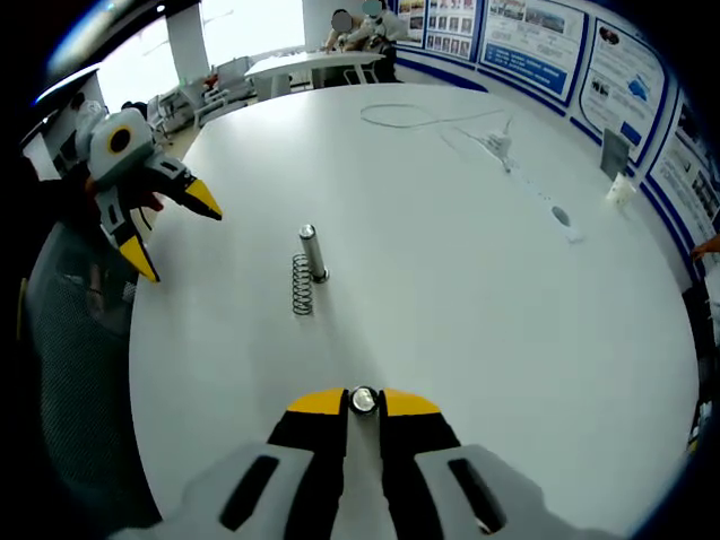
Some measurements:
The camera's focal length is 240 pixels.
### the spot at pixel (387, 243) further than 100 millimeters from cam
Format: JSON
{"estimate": true}

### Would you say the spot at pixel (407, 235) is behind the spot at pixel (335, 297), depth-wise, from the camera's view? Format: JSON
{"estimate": true}

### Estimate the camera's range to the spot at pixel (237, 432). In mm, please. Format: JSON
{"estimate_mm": 131}

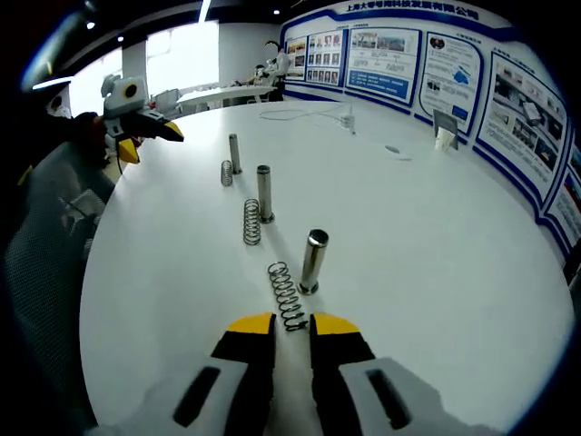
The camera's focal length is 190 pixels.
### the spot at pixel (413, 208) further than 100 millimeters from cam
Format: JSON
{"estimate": true}

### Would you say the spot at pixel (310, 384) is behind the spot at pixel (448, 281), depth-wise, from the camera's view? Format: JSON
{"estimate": false}

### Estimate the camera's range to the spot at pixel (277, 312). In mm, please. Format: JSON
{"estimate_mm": 125}

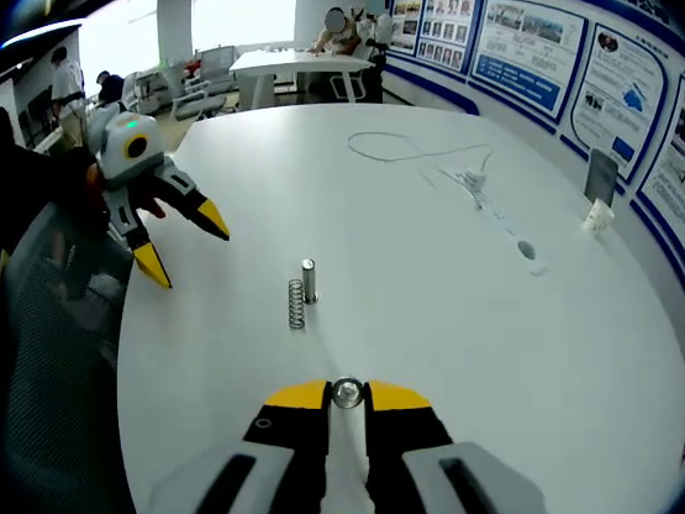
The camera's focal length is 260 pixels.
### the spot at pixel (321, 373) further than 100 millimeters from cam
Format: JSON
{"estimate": true}

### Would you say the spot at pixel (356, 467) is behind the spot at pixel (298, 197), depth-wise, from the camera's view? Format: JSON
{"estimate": false}

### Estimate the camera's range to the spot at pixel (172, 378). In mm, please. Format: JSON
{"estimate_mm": 196}

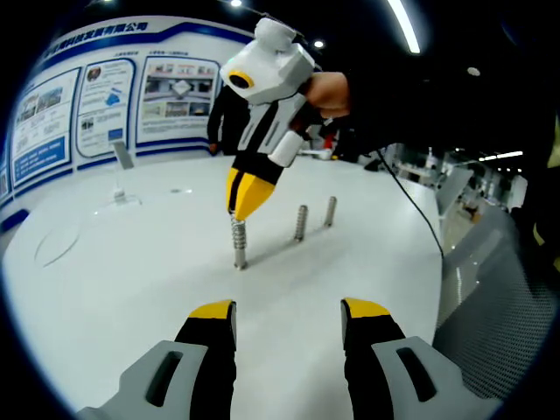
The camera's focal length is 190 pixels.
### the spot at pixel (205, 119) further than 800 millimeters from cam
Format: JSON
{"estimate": true}

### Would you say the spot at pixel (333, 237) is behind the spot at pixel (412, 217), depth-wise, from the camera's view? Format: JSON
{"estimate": false}

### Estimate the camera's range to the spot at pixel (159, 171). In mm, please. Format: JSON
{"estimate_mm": 634}

